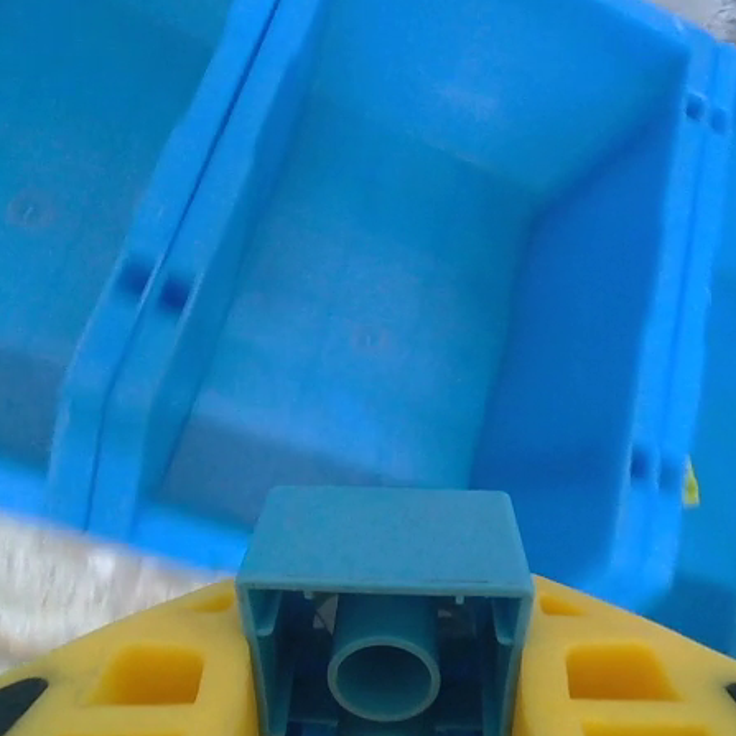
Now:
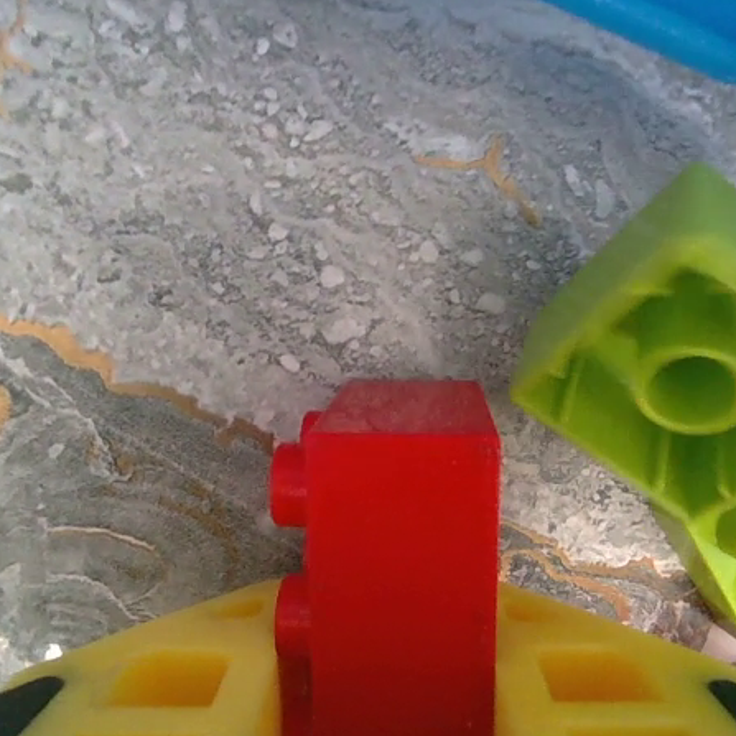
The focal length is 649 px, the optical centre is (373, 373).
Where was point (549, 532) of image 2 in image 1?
out of view
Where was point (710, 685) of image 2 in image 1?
on the gripper
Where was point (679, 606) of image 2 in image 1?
out of view
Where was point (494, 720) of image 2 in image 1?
on the gripper
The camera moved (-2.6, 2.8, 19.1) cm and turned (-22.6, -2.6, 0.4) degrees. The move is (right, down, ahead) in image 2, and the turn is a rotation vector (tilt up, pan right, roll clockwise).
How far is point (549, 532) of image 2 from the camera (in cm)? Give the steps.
Match in image 1: out of view, so can't triangulate
Depth ≈ 10.6 cm
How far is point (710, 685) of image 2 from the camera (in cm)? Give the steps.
Match in image 1: it moves with the camera, so can't triangulate
Depth ≈ 6.1 cm
